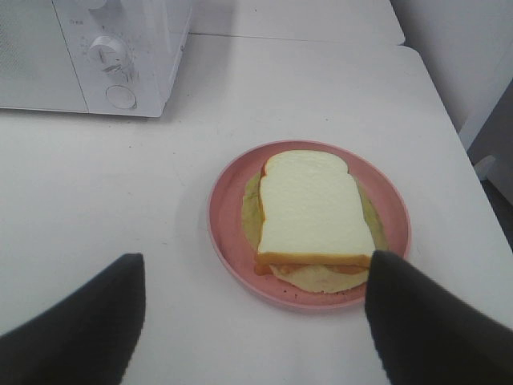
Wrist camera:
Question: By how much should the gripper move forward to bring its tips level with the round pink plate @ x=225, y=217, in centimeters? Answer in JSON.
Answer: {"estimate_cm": 29}

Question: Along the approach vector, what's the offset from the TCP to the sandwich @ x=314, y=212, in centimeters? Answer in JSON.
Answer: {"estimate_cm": 25}

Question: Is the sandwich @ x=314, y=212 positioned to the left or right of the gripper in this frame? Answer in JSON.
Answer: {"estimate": "right"}

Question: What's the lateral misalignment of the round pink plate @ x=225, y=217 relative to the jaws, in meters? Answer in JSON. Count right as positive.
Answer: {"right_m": -0.03}

